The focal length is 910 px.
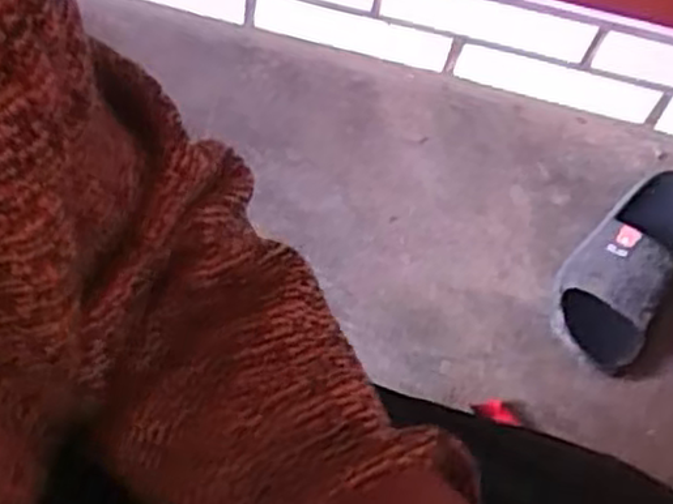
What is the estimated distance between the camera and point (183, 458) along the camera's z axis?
0.298m

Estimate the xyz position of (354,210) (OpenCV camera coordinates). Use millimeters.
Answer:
(19, -44, 976)

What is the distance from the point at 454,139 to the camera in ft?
3.418

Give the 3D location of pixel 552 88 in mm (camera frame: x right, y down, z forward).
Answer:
(251, -192, 1080)

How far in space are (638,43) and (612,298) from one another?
282mm

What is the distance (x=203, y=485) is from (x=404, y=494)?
0.222 feet

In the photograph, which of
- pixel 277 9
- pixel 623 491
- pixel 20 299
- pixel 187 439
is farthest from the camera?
pixel 277 9

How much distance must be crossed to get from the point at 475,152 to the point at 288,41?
0.846ft

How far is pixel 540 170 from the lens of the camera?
3.470ft

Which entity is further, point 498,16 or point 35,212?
point 498,16

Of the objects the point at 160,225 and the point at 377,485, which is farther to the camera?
the point at 160,225

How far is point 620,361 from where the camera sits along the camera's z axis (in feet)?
3.075

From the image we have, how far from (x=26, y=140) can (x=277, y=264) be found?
13.9 cm

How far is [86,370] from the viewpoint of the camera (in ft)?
0.979

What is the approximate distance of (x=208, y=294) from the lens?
0.320 metres

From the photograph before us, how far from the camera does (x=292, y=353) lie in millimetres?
307

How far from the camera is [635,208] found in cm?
98.1

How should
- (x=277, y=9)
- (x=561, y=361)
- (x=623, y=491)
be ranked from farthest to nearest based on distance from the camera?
1. (x=277, y=9)
2. (x=561, y=361)
3. (x=623, y=491)

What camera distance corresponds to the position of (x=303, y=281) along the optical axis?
33.2cm

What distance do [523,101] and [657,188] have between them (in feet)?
0.633

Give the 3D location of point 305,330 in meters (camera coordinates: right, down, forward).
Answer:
(-0.011, 0.028, 0.319)

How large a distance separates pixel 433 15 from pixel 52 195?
33.78 inches

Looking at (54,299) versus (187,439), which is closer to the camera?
(54,299)
